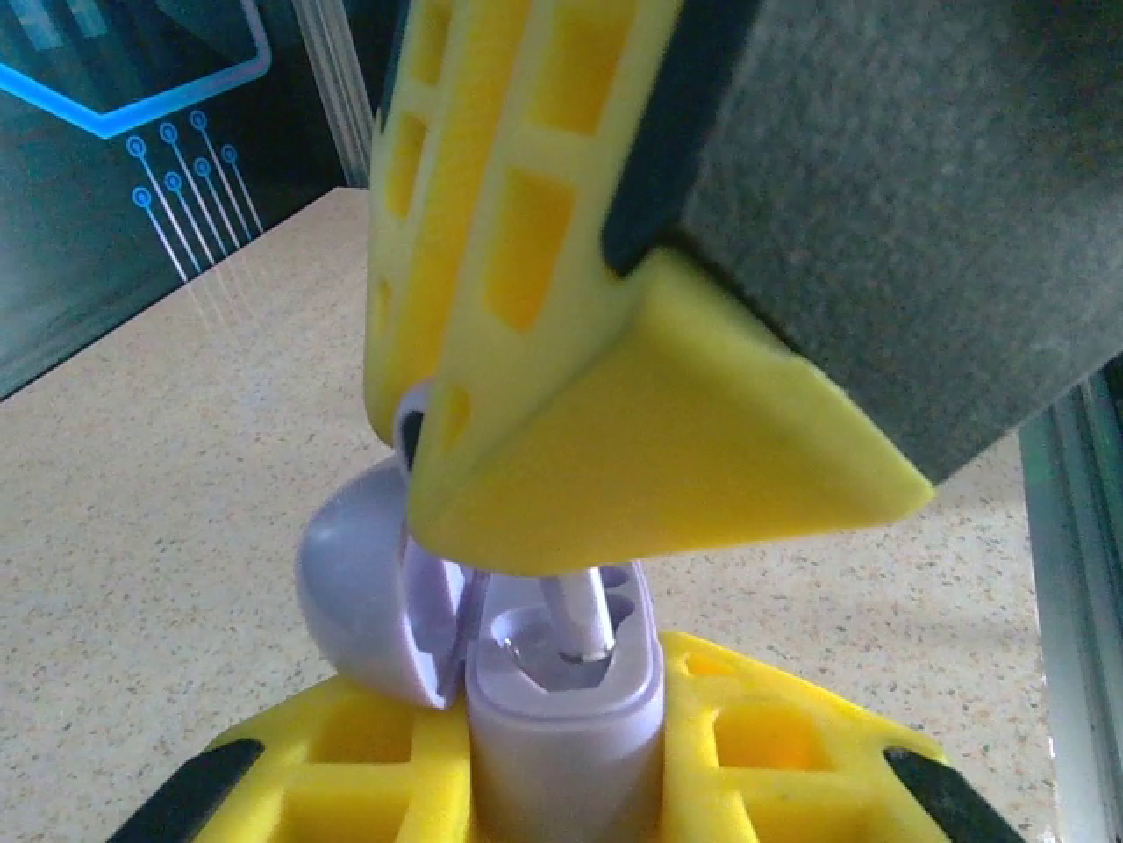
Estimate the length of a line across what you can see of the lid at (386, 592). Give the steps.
Physical span: about 2.2 cm
Edges: (320, 510), (459, 683)
Apparent span = sqrt((459 - 320)^2 + (683 - 510)^2) = 222 px
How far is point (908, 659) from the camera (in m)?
0.293
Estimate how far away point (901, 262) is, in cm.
3.7
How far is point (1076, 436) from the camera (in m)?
0.397
